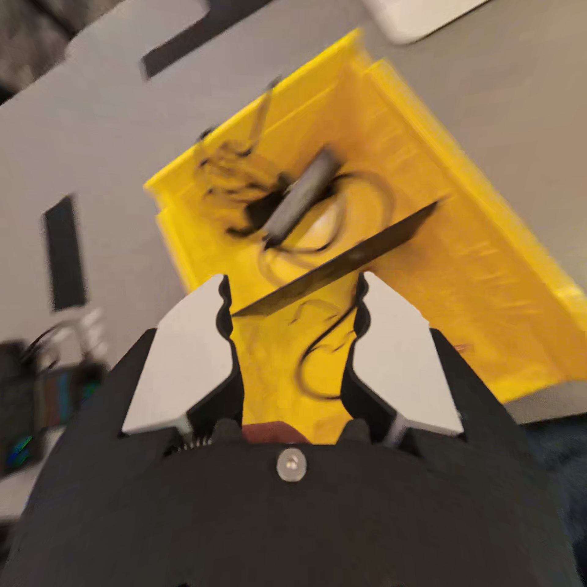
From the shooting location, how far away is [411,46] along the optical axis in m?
0.28

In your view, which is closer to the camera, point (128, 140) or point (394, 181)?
point (394, 181)

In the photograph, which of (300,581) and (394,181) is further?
(394,181)

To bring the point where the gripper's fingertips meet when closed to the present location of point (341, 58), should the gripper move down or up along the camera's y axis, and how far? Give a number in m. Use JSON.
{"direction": "up", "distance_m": 0.178}

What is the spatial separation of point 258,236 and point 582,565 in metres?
0.39

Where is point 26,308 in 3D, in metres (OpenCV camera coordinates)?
(-0.447, 0.025, 0.412)

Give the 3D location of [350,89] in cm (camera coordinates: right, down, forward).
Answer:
(5.0, -18.0, 21.7)

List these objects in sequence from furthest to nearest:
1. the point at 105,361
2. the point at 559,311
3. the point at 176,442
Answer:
the point at 105,361 → the point at 559,311 → the point at 176,442

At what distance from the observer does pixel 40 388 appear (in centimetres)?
31.6

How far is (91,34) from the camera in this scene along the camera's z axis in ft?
1.43

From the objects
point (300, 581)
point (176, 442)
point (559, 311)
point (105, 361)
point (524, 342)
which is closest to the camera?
point (300, 581)

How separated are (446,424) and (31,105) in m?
0.77

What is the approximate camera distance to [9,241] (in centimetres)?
44.2

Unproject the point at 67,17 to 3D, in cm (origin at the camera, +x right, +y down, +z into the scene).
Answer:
(-147.1, -179.5, 160.1)

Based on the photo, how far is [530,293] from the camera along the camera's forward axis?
0.15 meters

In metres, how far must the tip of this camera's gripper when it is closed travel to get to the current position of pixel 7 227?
0.61

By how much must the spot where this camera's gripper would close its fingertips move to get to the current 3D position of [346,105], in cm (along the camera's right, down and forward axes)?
(5.0, -16.7, 8.9)

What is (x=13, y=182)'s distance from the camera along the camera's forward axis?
451 mm

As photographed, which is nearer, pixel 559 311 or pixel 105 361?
pixel 559 311

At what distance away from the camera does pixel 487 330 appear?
0.22m

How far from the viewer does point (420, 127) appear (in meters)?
0.17

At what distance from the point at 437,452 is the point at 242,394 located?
0.177 feet

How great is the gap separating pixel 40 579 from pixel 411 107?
0.834ft

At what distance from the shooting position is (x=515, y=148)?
0.24 meters

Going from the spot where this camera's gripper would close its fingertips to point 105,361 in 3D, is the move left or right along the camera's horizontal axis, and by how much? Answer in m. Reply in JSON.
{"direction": "left", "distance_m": 0.272}

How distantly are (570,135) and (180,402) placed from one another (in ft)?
1.24
